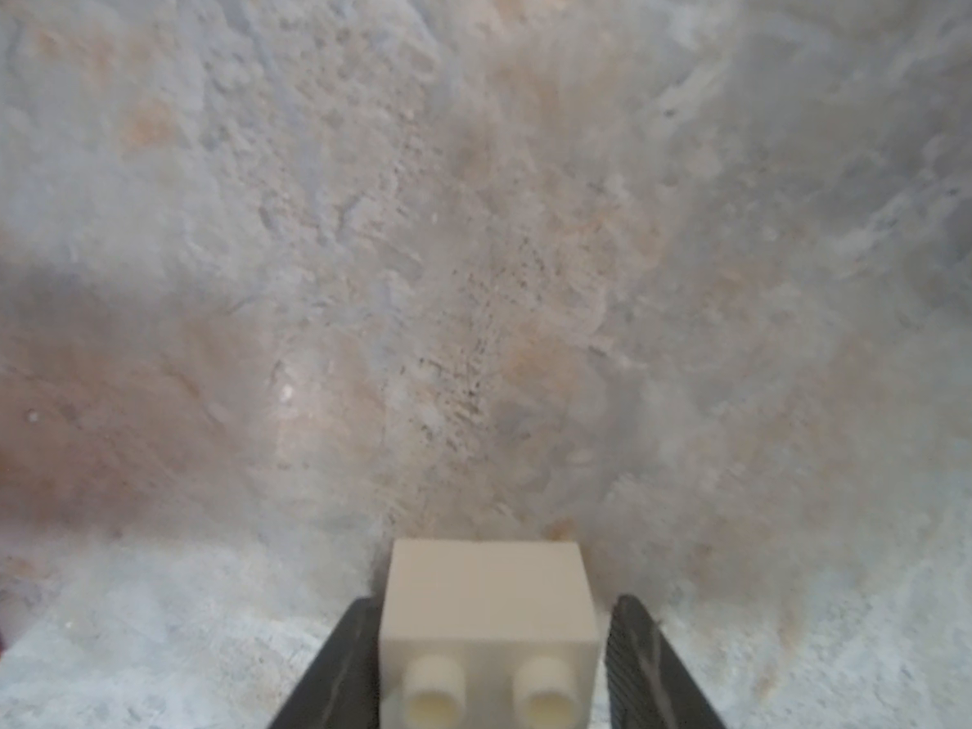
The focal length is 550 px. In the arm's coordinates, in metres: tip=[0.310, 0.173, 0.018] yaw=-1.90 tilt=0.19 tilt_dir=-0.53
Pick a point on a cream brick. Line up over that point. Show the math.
Cream brick: pixel (488, 595)
Going straight down, the gripper lands at: (495, 621)
Gap right in the picture ≈ -0.002 m
Gap up in the picture ≈ 0.012 m
Picture right, in the arm's axes = (cos(yaw), sin(yaw)) = (cos(-1.90), sin(-1.90)) = (-0.323, -0.946)
Picture up, in the arm's axes = (-sin(yaw), cos(yaw)) = (0.946, -0.323)
Move = gap right × picture right + gap up × picture up = -0.002 × (-0.323, -0.946) + 0.012 × (0.946, -0.323) = (0.012, -0.002) m
Goal = tip + move = (0.310, 0.173) + (0.012, -0.002) = (0.322, 0.171) m
Length of the move = √(0.012² + (-0.002)²) = 0.012 m
Lined up before the move (within 0.02 m)? 0.012 < 0.02, so yes
